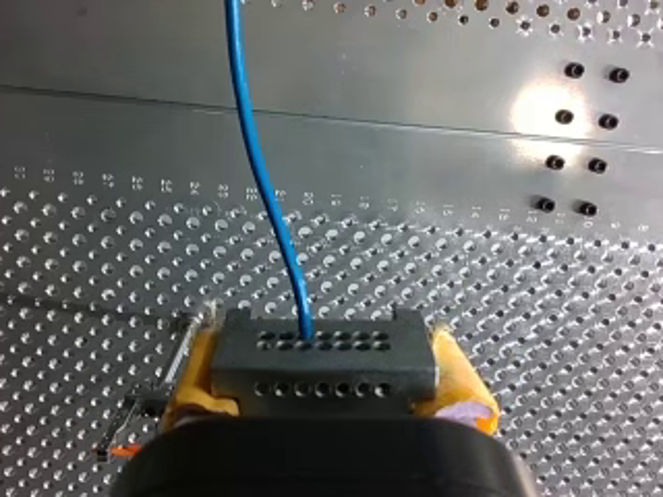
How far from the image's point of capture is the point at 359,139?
42.9cm

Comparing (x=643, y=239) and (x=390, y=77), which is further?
(x=643, y=239)

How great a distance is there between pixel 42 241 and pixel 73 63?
0.126 metres

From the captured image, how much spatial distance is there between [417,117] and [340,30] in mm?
76

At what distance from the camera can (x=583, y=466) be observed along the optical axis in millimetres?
512

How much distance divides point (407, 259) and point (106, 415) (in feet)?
0.866

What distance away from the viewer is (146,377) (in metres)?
0.475

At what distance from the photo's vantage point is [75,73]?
41.1cm

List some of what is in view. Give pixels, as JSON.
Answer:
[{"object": "connector", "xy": [359, 351]}]

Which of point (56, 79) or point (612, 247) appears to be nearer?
point (56, 79)

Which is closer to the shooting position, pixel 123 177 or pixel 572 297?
pixel 123 177

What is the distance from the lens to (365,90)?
0.420m

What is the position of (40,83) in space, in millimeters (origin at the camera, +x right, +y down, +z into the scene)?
(-192, -109, 412)

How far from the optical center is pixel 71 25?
0.402 m

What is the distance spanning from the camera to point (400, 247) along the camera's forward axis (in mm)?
452

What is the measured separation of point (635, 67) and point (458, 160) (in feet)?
0.417

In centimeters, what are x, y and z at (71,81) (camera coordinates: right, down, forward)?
(-17.2, -11.0, 41.2)

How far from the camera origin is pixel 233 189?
436 mm
